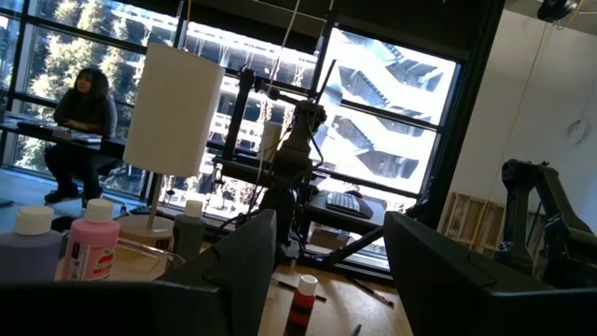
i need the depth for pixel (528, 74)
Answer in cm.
306.9 cm
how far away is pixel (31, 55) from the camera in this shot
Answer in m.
3.290 m
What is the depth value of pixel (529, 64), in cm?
306.4 cm
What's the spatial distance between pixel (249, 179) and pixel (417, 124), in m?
2.744 m
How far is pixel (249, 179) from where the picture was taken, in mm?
1221 mm
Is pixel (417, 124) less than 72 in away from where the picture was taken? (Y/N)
N
